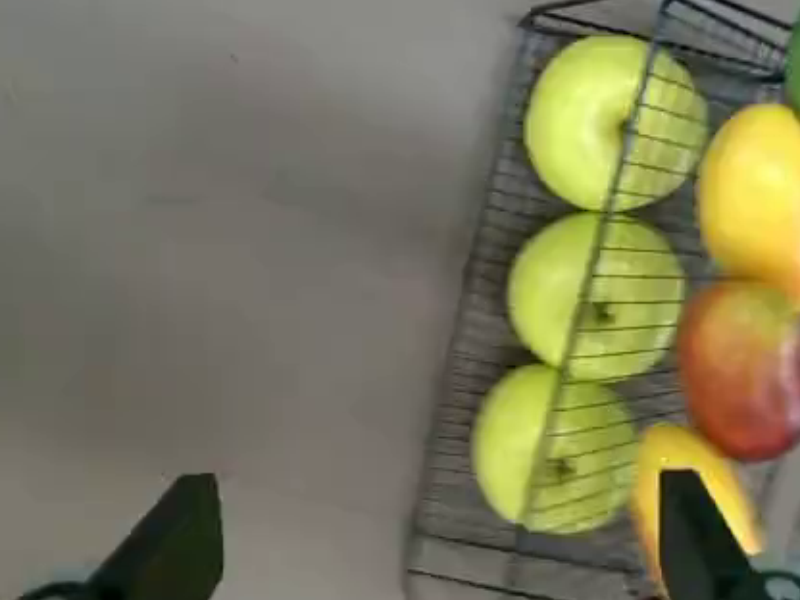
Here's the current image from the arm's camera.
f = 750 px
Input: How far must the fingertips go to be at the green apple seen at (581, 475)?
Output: Close to 349 mm.
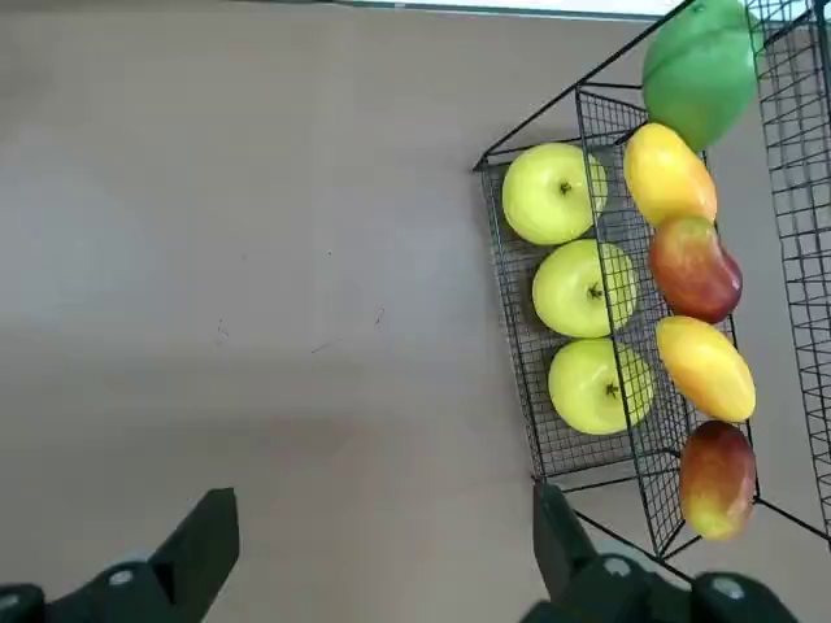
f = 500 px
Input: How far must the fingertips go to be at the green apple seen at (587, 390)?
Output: Close to 430 mm.
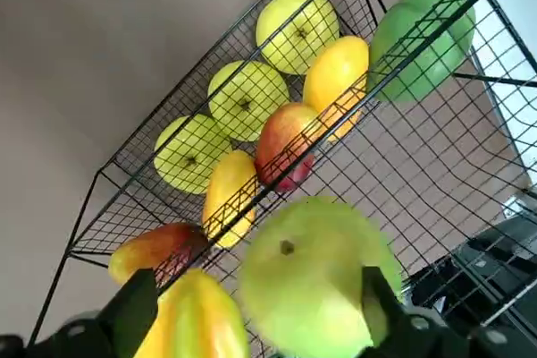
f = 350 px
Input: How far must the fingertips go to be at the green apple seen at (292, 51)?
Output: Close to 333 mm.
